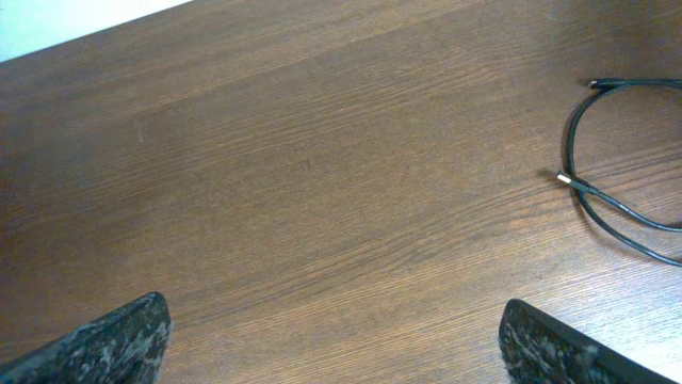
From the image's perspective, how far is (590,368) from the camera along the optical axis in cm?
6.5

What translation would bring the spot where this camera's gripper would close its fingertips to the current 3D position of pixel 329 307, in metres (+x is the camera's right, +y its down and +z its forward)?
(-0.011, 0.083, 0.257)

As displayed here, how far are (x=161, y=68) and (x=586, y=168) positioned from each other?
525 millimetres

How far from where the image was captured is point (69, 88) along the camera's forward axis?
0.460 metres

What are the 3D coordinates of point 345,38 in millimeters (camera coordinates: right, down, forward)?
(5, -195, 438)

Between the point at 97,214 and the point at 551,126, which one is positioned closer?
the point at 551,126

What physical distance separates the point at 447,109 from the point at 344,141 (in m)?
0.124

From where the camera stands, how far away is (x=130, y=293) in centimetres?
37.7

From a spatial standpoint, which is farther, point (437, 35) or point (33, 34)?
point (33, 34)

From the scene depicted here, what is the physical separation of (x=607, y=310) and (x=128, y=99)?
23.33 inches

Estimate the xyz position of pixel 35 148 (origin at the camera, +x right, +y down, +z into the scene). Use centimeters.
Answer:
(-39.4, -5.6, 44.0)

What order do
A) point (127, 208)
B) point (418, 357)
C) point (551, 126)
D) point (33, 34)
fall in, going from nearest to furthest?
1. point (418, 357)
2. point (551, 126)
3. point (127, 208)
4. point (33, 34)

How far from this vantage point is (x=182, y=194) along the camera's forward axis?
403mm

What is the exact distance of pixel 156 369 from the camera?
8.8 cm

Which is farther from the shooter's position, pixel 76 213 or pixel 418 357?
pixel 76 213

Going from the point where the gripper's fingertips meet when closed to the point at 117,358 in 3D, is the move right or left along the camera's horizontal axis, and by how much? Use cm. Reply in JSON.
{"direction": "left", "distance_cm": 4.6}

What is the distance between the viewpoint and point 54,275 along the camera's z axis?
1.285 ft

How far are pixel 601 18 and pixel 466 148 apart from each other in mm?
238

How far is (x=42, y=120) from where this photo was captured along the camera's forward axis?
1.481 feet

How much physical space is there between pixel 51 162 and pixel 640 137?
27.24 inches

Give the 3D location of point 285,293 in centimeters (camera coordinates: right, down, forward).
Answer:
(-5.9, 10.5, 36.1)

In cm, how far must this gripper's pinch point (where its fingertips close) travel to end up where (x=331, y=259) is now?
27.3

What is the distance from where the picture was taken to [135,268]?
38.5 centimetres

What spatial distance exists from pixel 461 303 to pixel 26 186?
1.749 feet

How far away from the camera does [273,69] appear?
0.436m

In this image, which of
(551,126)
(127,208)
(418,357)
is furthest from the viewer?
(127,208)

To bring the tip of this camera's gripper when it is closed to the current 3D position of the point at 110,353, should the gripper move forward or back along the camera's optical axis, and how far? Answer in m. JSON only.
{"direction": "back", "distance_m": 0.026}
